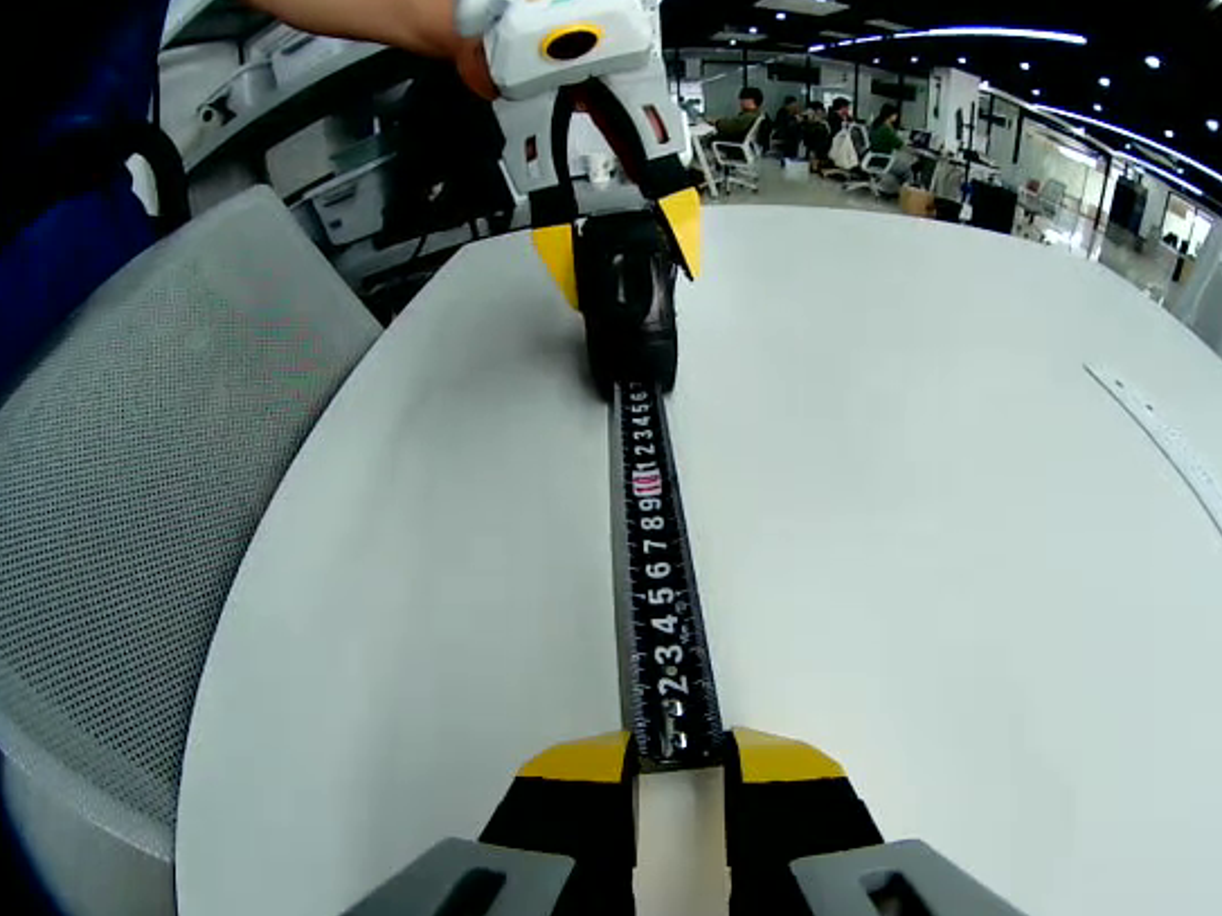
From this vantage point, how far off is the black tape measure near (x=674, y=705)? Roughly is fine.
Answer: about 12 centimeters
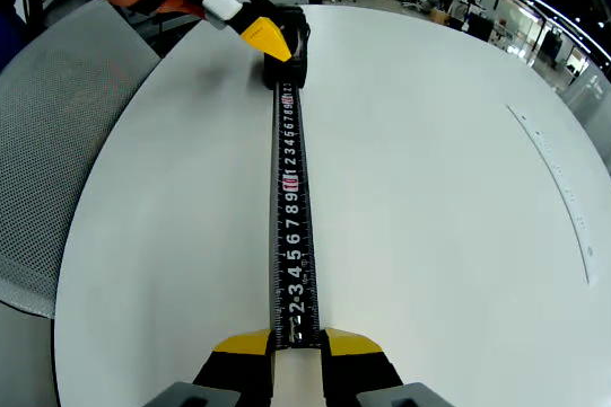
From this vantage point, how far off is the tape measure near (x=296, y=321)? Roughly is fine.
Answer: about 11 centimeters
